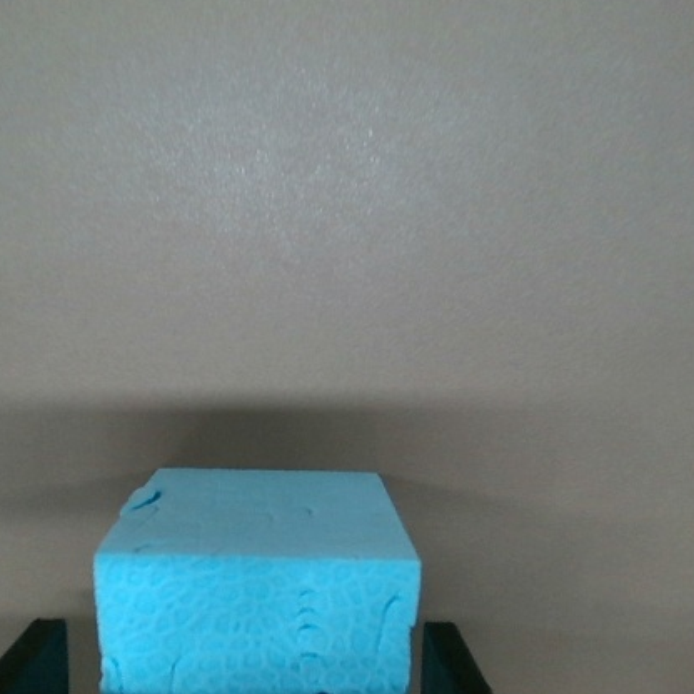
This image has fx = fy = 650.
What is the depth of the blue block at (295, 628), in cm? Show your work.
True size ≈ 5.5 cm
Edges: (99, 628), (409, 628)
Size in pixels = 409 - 99 = 310 px
Depth = focal length × true size / size in pixels = 650 × 5.5 / 310 = 11.5 cm
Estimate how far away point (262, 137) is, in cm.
16.0
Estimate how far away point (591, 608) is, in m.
0.180
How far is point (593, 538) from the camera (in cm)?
17.7
